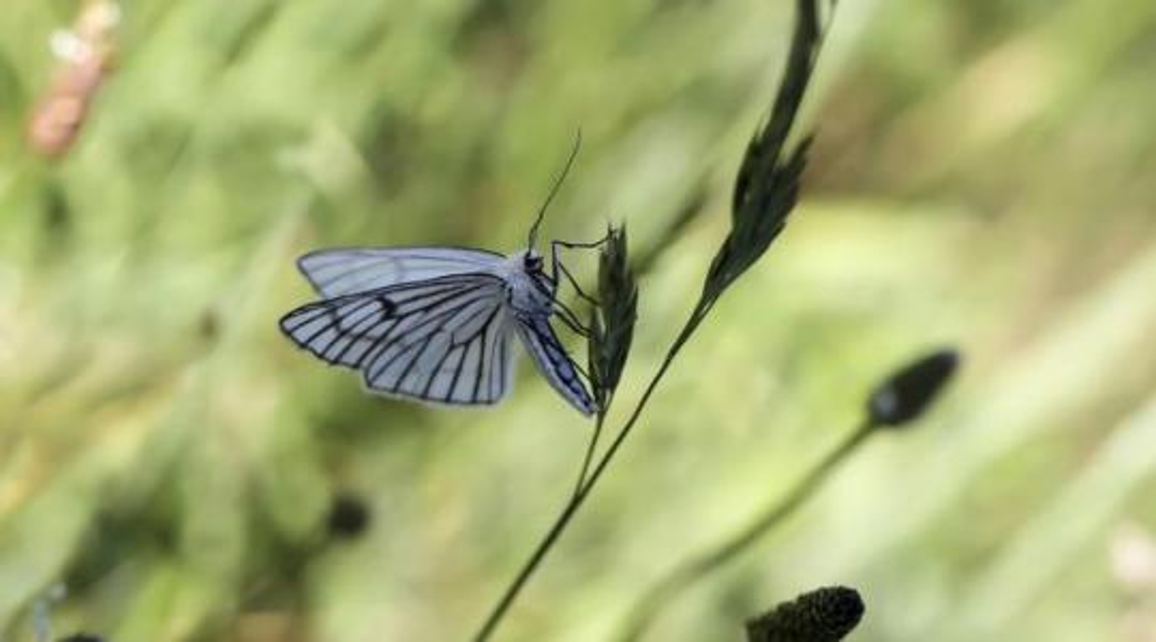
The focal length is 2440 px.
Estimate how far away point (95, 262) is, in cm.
24.8
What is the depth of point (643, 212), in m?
0.247
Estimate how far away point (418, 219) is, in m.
0.251
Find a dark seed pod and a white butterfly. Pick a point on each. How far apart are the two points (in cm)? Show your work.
Dark seed pod: at (913, 388), depth ≈ 24.1 cm
White butterfly: at (437, 319), depth ≈ 20.3 cm
Offset across the image ≈ 4.5 cm
Depth offset = 24.1 - 20.3 = 3.8 cm
Straight-line distance = √(offset across the image² + depth offset²) = √(4.5² + 3.8²) = 5.9 cm
